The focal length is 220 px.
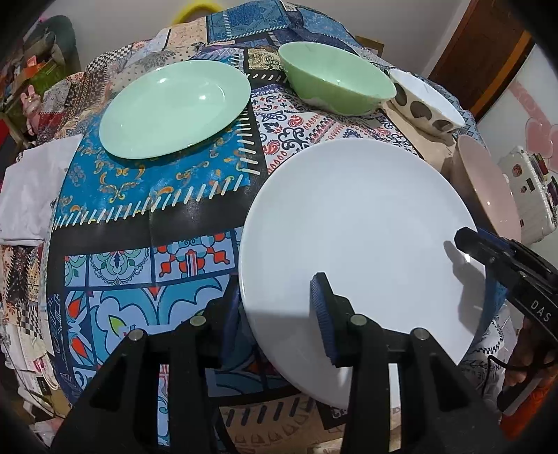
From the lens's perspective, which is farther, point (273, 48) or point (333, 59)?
point (273, 48)

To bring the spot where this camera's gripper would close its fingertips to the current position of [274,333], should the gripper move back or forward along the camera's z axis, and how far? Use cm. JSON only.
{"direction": "back", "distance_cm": 3.5}

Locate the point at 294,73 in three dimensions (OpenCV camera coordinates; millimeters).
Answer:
(14, -151, 174)

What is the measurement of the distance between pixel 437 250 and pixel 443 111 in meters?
0.280

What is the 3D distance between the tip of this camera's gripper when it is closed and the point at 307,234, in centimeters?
3.4

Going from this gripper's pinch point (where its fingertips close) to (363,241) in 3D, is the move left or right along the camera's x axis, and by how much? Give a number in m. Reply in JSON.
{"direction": "right", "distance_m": 0.058}

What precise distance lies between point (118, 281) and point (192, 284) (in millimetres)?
63

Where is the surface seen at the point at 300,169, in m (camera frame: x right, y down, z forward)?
(0.014, -0.037, 0.139)

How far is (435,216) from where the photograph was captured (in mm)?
147

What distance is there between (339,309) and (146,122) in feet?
0.813

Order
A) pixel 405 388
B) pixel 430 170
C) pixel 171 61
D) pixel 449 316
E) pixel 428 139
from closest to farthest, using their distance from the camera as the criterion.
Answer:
pixel 405 388 → pixel 449 316 → pixel 430 170 → pixel 428 139 → pixel 171 61

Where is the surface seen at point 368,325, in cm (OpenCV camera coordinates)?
(3.4, 3.8, 7.0)

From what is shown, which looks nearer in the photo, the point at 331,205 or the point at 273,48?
the point at 331,205

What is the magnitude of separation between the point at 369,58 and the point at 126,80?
1.987 ft

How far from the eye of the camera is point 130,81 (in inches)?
12.59

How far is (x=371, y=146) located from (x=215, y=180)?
0.127 meters

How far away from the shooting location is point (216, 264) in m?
0.141

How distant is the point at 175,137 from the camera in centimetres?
17.4

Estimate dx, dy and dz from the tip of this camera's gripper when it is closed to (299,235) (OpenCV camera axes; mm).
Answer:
(12, -29, -2)

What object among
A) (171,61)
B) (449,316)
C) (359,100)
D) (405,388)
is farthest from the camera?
(171,61)

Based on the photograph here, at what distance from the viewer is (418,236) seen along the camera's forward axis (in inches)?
5.75

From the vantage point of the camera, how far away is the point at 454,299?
0.121 m

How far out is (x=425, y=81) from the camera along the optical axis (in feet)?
0.922

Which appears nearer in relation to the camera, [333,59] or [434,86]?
[333,59]

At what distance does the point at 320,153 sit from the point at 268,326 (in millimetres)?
117

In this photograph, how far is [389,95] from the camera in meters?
0.185

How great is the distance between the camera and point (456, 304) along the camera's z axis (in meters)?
0.119
